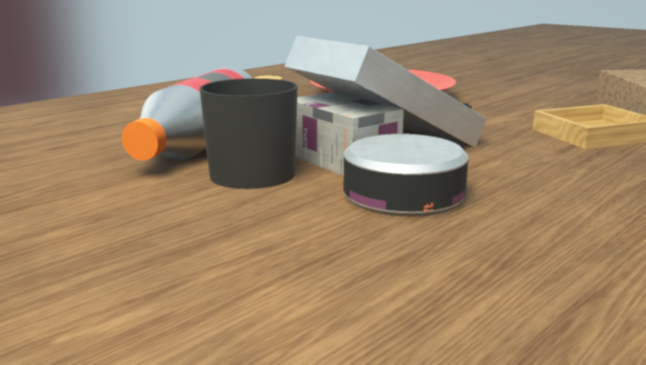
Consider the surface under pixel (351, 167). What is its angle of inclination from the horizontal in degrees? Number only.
89

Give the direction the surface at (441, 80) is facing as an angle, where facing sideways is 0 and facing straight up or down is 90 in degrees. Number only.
62

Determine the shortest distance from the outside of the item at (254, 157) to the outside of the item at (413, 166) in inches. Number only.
1.8

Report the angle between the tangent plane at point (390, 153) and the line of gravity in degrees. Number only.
90

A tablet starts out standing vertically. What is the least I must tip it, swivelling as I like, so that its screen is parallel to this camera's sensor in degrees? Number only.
19

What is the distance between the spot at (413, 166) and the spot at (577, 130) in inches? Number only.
9.5

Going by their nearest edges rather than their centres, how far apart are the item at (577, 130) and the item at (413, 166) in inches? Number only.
6.6

